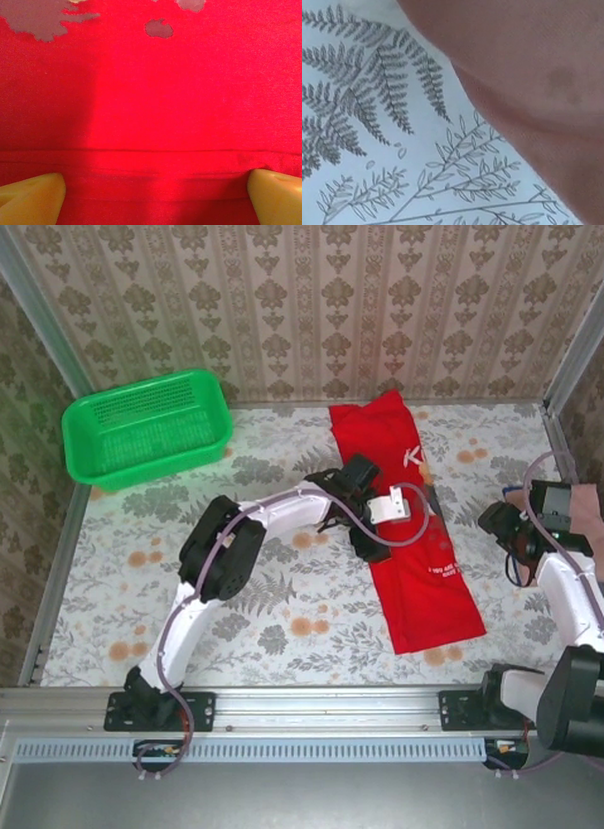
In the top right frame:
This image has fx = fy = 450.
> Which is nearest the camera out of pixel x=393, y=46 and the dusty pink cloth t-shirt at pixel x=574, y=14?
Pretty sure it's the dusty pink cloth t-shirt at pixel x=574, y=14.
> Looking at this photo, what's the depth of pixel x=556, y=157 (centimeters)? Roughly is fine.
Pixel x=556, y=157 sits about 12 centimeters away.
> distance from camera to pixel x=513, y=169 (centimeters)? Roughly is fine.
Maybe 20 centimeters.
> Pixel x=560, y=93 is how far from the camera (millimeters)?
Its depth is about 123 millimeters.
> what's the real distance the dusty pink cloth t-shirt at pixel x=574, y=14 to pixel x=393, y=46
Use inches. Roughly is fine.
It comes to 4 inches.
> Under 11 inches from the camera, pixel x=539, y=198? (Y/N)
Y
